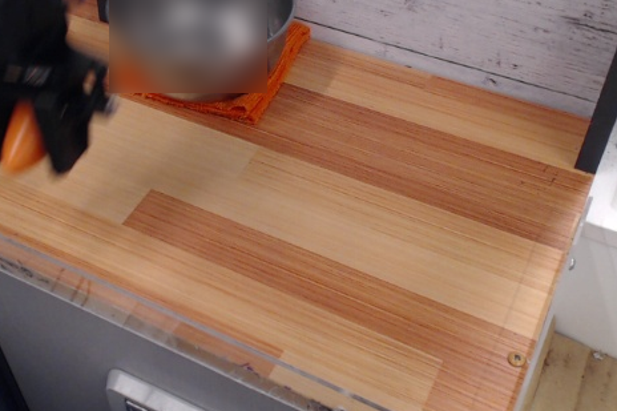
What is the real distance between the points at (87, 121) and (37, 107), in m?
0.035
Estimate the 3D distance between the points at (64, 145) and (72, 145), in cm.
1.9
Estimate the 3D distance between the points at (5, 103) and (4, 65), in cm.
5.2
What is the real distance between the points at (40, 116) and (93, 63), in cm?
3.9
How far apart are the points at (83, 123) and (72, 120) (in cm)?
2.2
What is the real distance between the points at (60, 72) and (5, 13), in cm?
3.4
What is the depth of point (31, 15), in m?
0.370
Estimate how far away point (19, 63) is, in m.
0.369
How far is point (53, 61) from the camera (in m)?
0.369
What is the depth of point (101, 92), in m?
0.376
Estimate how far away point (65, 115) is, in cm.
38.0
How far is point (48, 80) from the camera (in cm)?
37.7
